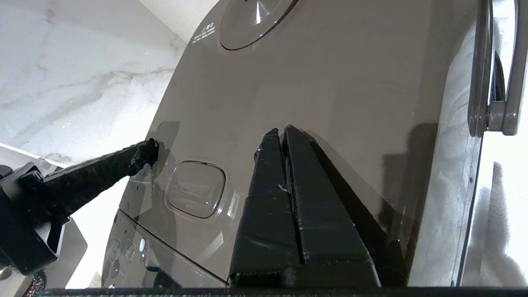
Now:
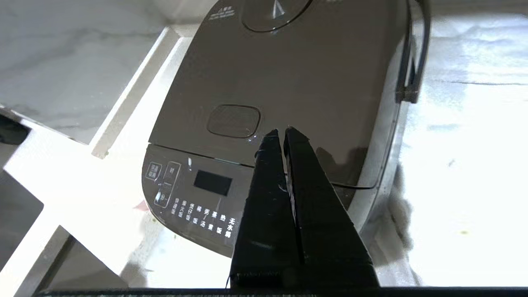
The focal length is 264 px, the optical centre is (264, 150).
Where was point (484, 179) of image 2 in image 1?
out of view
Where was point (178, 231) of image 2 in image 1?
out of view
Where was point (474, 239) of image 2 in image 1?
out of view
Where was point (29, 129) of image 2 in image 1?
hidden
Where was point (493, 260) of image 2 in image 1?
out of view
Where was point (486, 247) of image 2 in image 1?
out of view
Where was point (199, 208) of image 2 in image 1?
out of view
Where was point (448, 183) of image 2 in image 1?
out of view
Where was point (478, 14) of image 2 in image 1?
out of view
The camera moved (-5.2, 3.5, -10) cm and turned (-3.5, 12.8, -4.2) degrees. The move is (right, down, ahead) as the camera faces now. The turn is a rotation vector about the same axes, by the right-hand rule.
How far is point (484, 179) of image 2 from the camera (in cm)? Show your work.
In image 1: out of view, so can't triangulate
Depth ≈ 30.5 cm
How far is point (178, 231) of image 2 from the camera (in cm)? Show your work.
In image 1: out of view, so can't triangulate
Depth ≈ 24.6 cm
